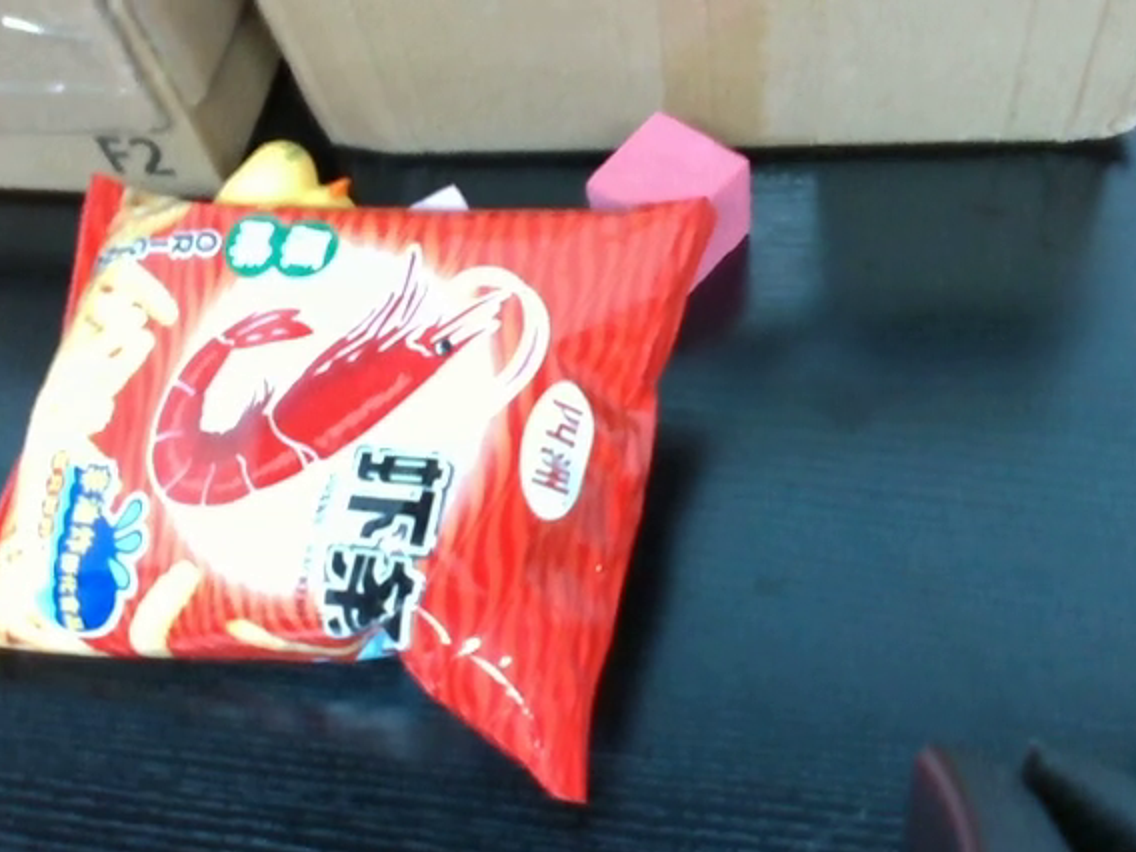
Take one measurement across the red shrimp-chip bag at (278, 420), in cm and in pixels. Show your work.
Actual size ≈ 17.5 cm
Opposite edges: (51, 370), (640, 501)
Size in pixels = √((640 - 51)² + (501 - 370)²) = 603 px
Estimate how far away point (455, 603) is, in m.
0.293
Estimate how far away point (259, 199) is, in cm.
40.3
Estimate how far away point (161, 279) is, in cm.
34.3
